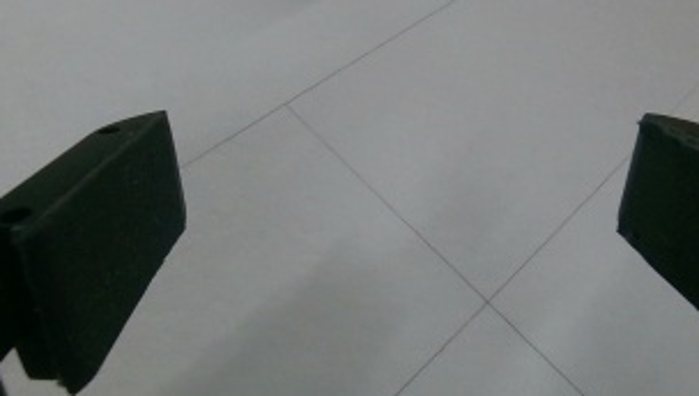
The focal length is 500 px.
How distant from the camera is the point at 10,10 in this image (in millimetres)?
190

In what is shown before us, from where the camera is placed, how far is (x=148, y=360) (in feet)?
0.426

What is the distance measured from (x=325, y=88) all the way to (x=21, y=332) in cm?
12.9

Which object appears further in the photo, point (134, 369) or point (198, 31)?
point (198, 31)

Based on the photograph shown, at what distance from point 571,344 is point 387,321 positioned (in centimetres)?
5.1

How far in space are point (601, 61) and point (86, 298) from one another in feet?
0.637

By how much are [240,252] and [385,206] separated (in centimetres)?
4.5

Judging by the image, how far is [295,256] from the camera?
14.6 cm

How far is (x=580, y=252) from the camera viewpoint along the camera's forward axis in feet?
0.492

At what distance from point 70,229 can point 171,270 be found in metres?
0.078

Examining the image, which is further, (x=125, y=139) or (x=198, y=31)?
(x=198, y=31)

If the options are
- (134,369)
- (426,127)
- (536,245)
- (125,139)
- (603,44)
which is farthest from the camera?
(603,44)

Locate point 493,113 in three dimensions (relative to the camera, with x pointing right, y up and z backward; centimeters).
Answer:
(5.1, 3.0, -17.5)

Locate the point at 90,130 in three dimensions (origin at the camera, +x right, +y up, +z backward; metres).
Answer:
(-0.084, 0.022, -0.164)

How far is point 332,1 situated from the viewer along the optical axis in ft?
0.658

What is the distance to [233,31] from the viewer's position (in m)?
0.190

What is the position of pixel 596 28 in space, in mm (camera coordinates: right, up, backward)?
(103, 70, -200)

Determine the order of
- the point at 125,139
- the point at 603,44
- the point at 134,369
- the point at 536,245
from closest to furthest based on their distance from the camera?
the point at 125,139, the point at 134,369, the point at 536,245, the point at 603,44

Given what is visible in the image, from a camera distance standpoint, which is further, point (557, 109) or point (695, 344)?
point (557, 109)

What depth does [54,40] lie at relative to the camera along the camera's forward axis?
0.602 feet

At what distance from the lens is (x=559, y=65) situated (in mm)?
189

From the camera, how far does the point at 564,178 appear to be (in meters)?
0.163
